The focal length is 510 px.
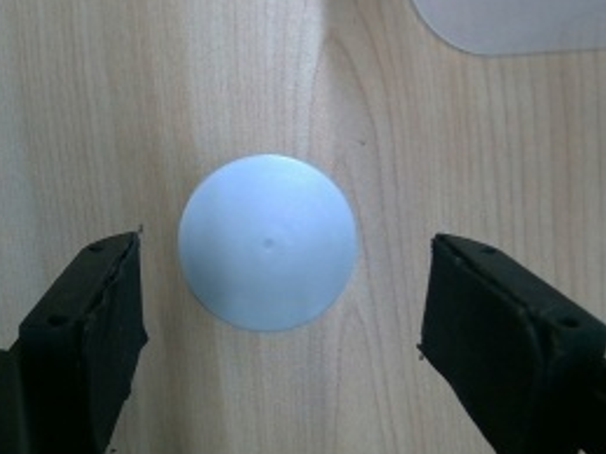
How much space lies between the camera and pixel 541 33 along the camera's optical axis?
0.177 metres

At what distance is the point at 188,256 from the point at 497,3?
0.436 ft

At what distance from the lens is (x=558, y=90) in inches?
7.08

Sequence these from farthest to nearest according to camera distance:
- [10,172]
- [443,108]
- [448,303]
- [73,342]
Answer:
[443,108]
[10,172]
[448,303]
[73,342]

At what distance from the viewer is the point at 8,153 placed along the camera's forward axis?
0.150m

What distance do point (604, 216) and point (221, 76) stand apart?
0.455ft

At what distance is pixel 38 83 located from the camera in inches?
5.88

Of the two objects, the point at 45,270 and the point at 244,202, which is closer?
the point at 244,202

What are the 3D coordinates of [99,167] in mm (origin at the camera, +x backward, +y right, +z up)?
(-155, -65, 19)

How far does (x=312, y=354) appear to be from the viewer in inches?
6.82

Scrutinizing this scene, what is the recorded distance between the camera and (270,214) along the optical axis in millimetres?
111

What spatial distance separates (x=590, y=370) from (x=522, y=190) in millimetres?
118

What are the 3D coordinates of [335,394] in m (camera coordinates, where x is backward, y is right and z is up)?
(-0.176, 0.011, -0.057)

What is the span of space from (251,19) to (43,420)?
0.132m

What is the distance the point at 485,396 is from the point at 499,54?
126 millimetres

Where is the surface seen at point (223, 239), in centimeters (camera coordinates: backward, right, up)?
(-11.0, -1.8, -0.3)

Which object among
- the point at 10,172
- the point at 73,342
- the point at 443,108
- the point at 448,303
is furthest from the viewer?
the point at 443,108

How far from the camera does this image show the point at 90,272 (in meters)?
0.083

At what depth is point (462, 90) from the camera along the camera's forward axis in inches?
6.84

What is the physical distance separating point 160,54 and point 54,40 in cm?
3.3

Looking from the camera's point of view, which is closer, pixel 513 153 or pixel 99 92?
pixel 99 92

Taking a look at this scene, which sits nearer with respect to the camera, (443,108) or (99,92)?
(99,92)

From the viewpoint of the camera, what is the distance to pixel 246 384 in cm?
17.0
